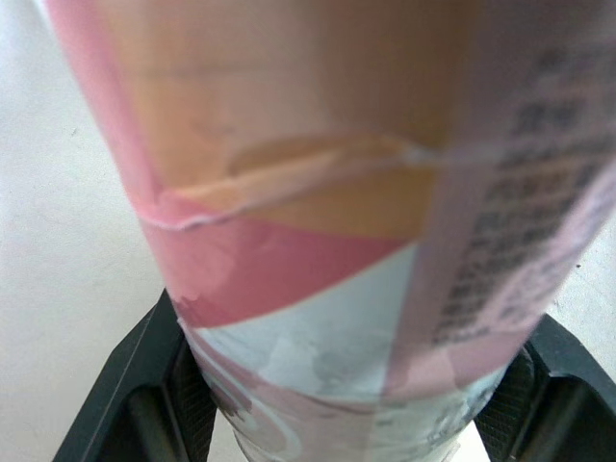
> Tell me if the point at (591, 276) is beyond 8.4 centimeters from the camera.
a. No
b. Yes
b
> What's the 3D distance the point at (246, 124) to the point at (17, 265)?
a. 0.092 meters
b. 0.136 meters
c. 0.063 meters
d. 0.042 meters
b
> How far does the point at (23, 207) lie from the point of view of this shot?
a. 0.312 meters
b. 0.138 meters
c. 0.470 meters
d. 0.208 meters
b
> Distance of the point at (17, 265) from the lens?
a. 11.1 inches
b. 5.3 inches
b
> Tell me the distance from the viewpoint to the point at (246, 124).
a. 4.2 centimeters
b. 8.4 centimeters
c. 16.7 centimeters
a
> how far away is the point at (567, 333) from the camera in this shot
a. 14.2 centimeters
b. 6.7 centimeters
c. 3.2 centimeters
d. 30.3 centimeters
b
